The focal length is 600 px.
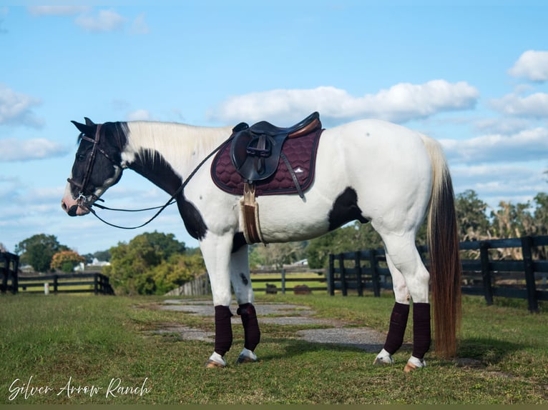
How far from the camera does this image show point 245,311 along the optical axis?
6043 mm

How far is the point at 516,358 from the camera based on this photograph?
5547 mm

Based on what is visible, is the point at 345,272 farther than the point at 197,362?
Yes

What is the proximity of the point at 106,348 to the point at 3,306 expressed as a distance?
7.09 metres

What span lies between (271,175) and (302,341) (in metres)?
2.57

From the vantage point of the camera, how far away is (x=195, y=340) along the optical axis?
24.2 feet

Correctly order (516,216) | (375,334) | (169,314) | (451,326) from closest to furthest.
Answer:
(451,326)
(375,334)
(169,314)
(516,216)

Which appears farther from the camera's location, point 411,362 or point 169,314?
point 169,314

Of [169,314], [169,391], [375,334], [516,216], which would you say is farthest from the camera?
[516,216]

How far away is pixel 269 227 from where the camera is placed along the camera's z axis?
5.59 meters

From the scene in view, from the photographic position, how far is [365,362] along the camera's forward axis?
550 centimetres

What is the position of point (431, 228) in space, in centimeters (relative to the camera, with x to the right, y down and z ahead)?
(142, 22, 545)

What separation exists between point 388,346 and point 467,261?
8028 millimetres

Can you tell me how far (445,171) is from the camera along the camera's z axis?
5.46m

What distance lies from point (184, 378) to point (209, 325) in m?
4.38

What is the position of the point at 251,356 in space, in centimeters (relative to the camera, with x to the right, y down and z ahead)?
(-22, 147, 584)

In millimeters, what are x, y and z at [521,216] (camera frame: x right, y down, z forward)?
(11889, 568, 28938)

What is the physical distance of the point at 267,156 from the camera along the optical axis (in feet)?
18.2

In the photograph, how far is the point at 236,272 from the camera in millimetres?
6102

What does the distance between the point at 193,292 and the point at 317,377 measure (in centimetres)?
2133

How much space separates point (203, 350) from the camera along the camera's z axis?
6469 millimetres

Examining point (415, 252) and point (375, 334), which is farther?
point (375, 334)

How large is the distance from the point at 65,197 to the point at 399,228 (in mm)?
3501
